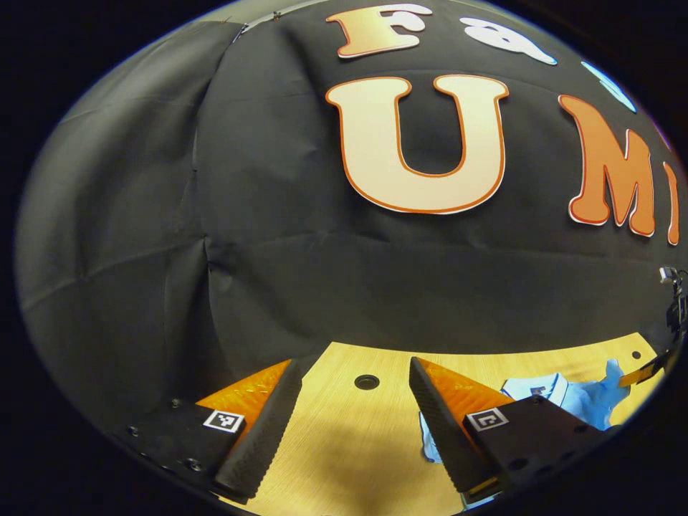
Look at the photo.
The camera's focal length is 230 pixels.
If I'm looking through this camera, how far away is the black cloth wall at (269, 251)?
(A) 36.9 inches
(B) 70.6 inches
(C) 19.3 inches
(C) 19.3 inches
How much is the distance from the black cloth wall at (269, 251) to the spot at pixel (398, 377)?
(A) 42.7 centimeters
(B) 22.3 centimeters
(A) 42.7 centimeters
